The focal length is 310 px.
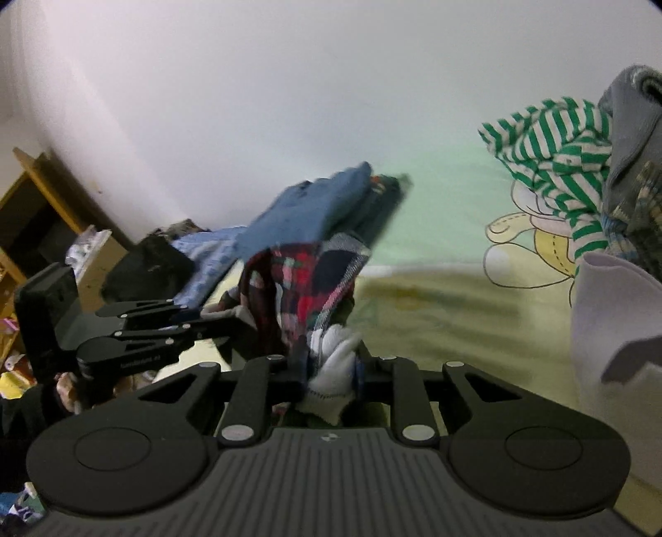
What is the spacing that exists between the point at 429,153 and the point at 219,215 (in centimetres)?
66.1

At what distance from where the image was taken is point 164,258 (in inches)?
23.85

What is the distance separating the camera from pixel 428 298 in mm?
269

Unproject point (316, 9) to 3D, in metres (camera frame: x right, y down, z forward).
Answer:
(-0.018, -0.363, 0.309)

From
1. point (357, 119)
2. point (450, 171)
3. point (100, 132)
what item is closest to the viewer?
point (450, 171)

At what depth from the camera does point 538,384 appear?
0.160 meters

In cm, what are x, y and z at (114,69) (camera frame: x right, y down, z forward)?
(-57.0, -53.1, 52.2)

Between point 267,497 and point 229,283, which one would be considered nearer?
point 267,497

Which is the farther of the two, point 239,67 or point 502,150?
point 239,67

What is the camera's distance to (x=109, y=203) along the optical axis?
129.7 cm

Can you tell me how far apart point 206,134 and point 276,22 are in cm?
34.4

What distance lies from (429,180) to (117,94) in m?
0.856

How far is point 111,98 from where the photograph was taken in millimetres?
625

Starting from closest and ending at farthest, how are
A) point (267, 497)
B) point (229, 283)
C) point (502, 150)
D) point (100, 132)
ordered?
point (267, 497) → point (502, 150) → point (229, 283) → point (100, 132)

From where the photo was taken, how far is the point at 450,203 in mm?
342

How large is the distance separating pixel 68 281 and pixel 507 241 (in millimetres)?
423

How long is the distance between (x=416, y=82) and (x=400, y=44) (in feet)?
0.189

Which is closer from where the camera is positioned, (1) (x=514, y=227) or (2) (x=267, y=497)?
(2) (x=267, y=497)

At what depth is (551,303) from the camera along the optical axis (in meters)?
0.191

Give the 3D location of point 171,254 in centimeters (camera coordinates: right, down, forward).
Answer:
(-35.5, -3.4, 62.1)

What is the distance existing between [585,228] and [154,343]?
352mm

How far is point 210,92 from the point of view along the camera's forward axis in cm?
51.1

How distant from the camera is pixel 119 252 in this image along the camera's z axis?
1.053 meters
